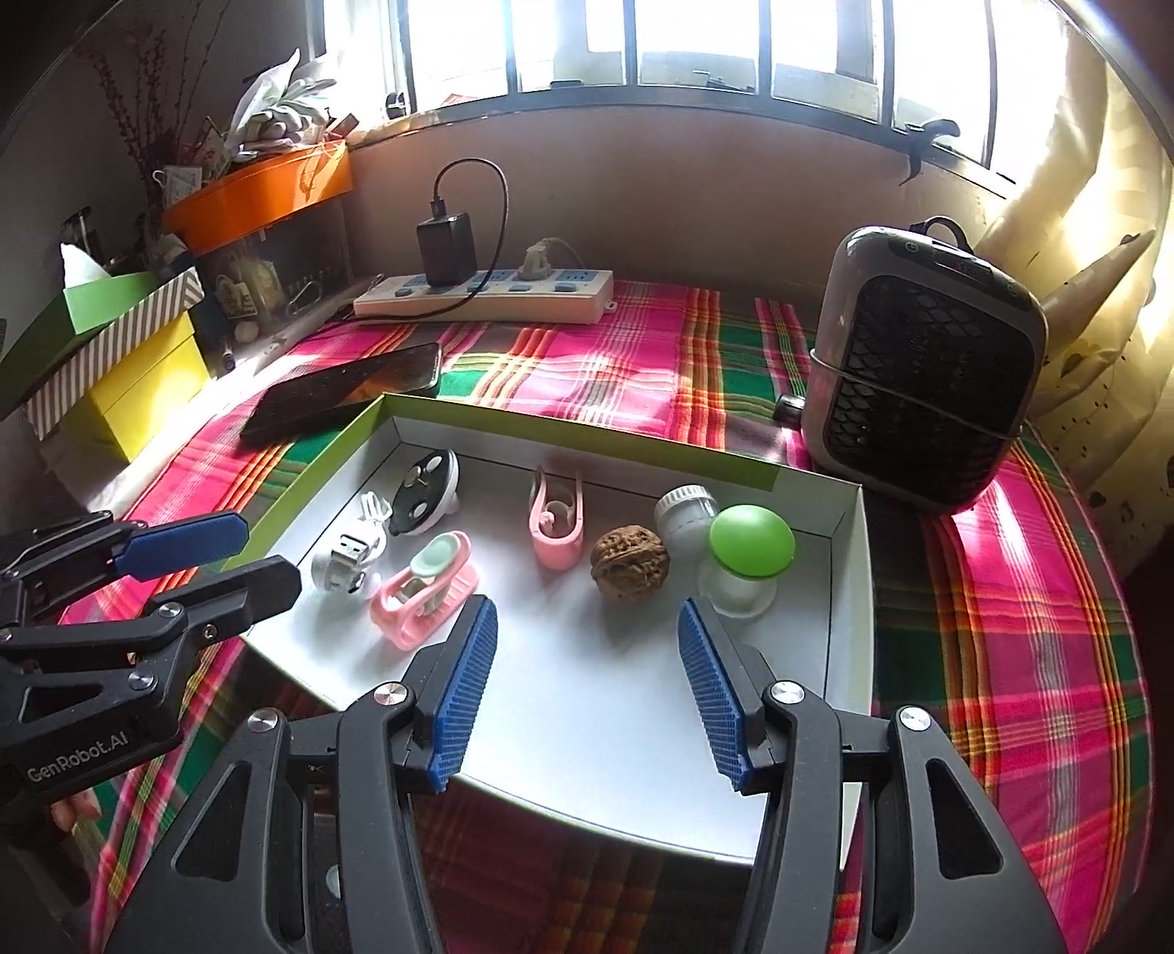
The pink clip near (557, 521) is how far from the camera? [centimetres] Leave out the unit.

18.7

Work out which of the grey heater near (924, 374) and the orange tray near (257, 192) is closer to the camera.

grey heater

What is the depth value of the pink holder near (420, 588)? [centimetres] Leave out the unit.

16.1

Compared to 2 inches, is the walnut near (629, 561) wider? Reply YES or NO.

NO

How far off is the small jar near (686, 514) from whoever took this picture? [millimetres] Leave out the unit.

169

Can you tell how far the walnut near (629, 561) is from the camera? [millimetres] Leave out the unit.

160

